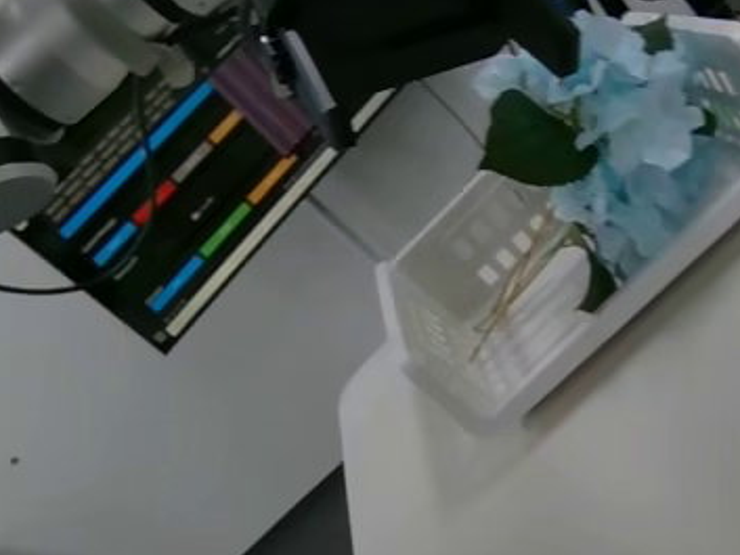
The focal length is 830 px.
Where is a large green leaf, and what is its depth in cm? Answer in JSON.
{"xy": [523, 139], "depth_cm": 59.4}
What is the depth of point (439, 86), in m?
2.205
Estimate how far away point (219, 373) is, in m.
2.535
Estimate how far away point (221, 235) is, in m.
1.893
